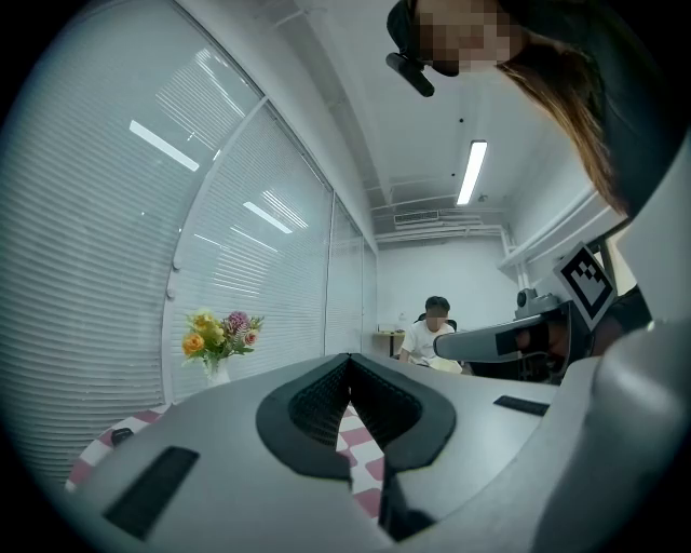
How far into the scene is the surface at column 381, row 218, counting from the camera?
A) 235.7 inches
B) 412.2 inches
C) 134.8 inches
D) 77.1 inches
C
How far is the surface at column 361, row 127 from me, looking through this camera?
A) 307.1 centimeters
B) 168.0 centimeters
B
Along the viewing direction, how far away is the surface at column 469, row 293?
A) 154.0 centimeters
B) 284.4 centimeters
B
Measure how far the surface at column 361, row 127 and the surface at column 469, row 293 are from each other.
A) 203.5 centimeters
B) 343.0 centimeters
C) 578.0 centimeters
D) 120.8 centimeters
B
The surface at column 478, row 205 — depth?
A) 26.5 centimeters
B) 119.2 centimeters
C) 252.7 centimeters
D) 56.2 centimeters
C
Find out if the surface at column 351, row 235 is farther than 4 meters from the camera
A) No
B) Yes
A
